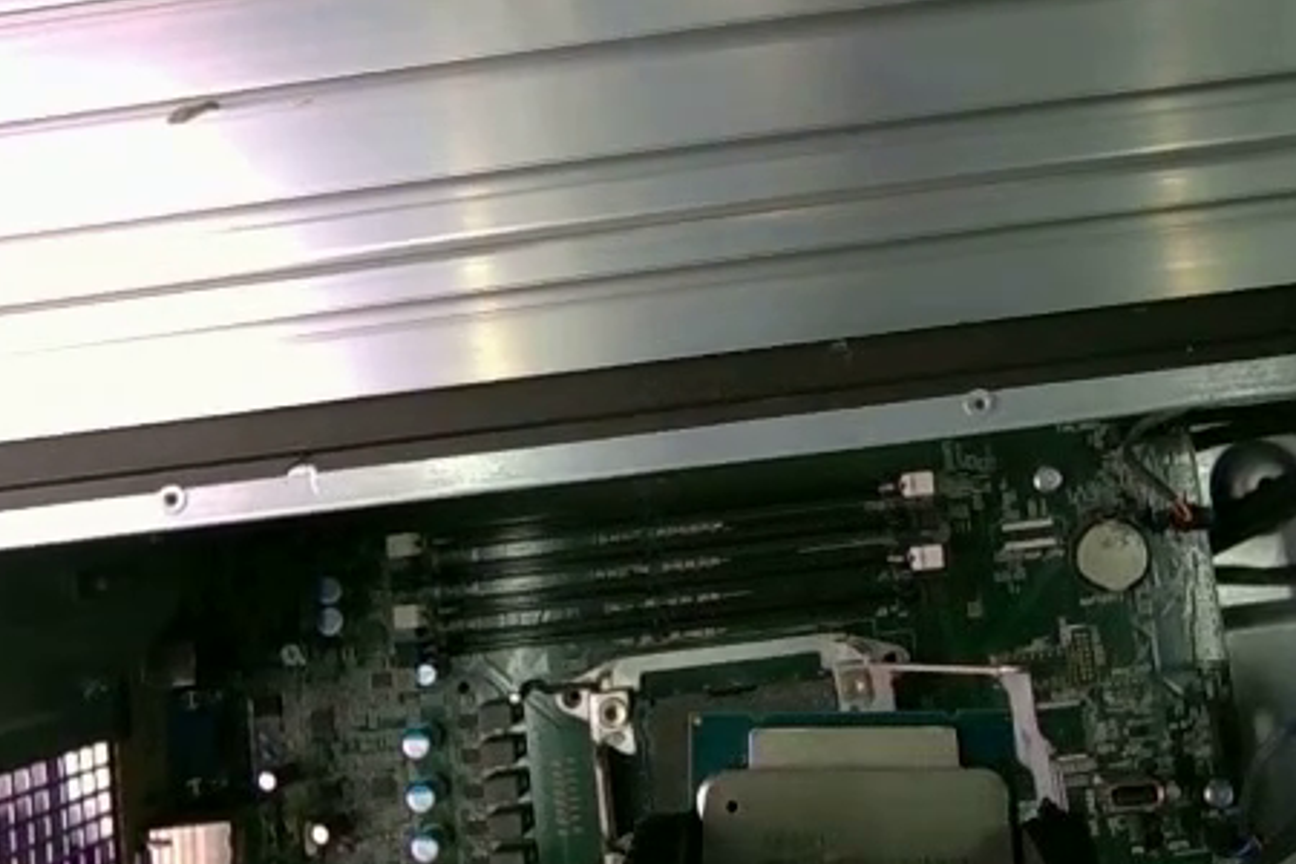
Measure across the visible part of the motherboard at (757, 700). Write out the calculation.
Physical size ≈ 29.4 cm
Edge pixels: (221, 729), (1228, 676)
Size in the image = sqrt((1228 - 221)^2 + (729 - 676)^2) = 1008 px
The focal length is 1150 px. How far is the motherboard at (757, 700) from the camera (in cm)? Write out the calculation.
Depth = focal length * physical size / size in the image = 1150 * 29.4 / 1008 = 33.5 cm
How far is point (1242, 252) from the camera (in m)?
0.370
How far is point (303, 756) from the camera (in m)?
0.333
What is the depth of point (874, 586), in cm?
33.2
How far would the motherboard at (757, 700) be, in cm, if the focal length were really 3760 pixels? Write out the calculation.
Depth = focal length * physical size / size in the image = 3760 * 29.4 / 1008 = 109.7 cm
